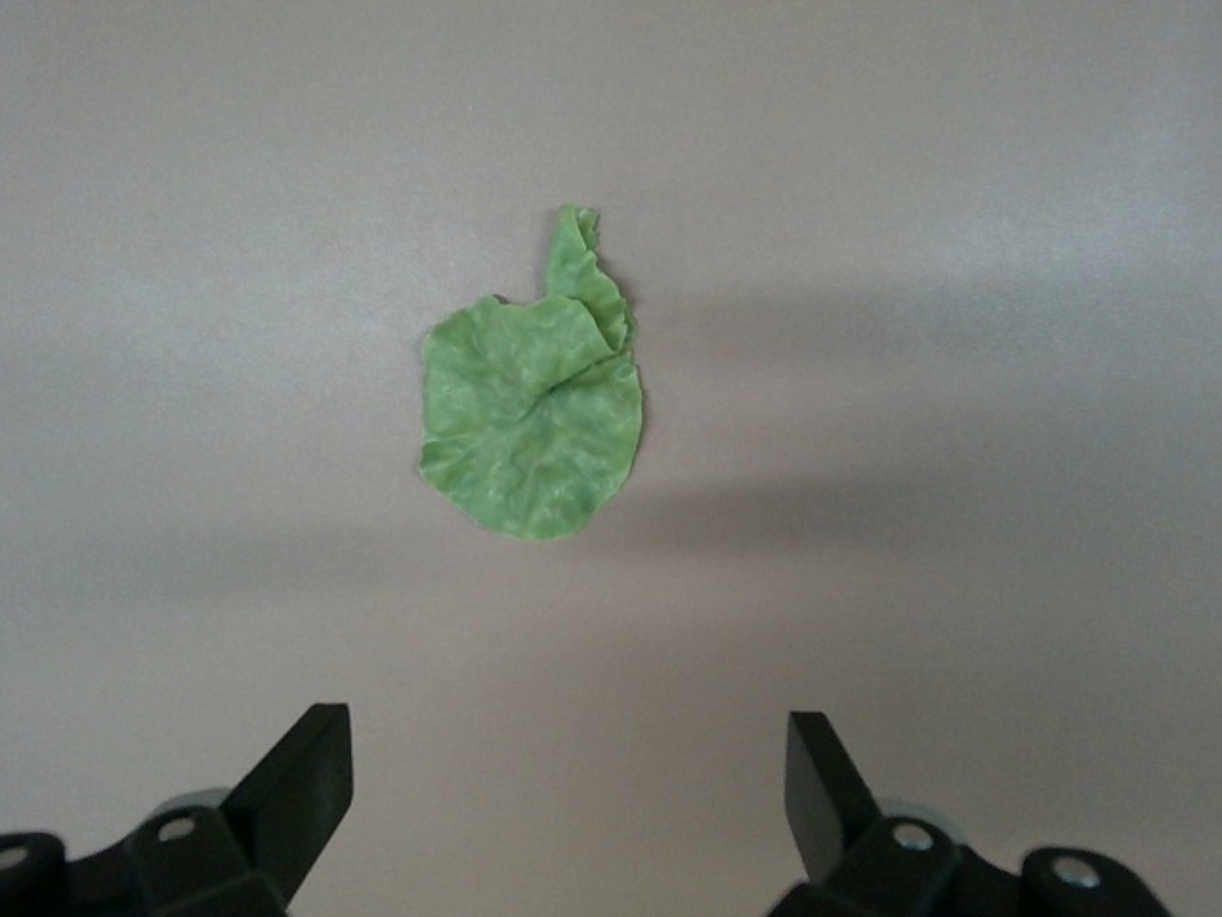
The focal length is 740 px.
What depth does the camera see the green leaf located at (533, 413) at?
34.2 cm
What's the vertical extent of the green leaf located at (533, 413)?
2.3 cm
